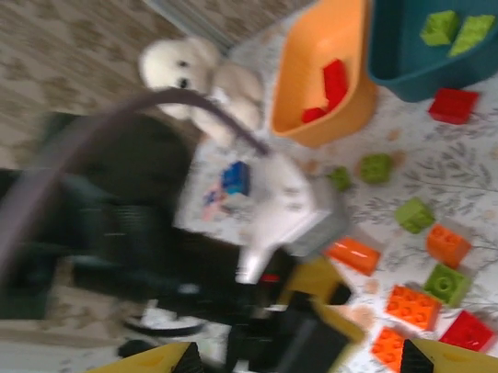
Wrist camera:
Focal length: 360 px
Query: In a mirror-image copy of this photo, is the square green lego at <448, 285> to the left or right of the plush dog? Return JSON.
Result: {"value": "left"}
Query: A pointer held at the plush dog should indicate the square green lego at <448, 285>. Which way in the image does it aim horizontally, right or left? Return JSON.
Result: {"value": "right"}
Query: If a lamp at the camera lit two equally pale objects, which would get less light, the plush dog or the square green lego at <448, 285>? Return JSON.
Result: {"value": "the plush dog"}
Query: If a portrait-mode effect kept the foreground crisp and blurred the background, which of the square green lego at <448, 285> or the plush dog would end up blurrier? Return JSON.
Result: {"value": "the plush dog"}
